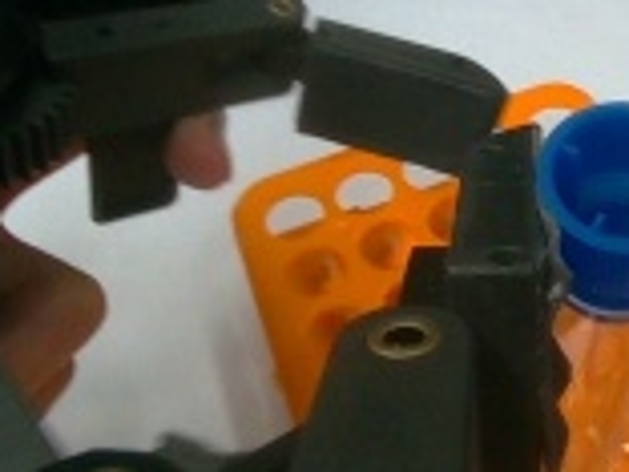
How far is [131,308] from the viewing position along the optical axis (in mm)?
330

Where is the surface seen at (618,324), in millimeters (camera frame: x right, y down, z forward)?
(32, 10, 89)

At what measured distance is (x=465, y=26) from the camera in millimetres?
395

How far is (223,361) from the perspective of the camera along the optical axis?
30.8 cm

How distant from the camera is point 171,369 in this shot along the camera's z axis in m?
0.31

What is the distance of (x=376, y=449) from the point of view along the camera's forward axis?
6.0cm

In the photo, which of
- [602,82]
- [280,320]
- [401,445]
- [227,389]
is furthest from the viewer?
[602,82]

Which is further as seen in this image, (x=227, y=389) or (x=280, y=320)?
(x=227, y=389)

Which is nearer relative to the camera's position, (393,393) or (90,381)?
(393,393)

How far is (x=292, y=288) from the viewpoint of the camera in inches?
10.35

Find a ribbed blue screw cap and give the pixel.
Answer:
(626, 191)

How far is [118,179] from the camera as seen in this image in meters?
0.18

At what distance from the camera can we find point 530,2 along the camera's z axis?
0.40 metres

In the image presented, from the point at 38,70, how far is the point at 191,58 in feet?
0.08

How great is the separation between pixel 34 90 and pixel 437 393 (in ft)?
0.39

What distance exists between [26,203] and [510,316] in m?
0.32

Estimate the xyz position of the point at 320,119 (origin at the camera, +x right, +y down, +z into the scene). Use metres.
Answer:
(0.002, -0.024, 0.182)

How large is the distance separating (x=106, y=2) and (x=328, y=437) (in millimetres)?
146
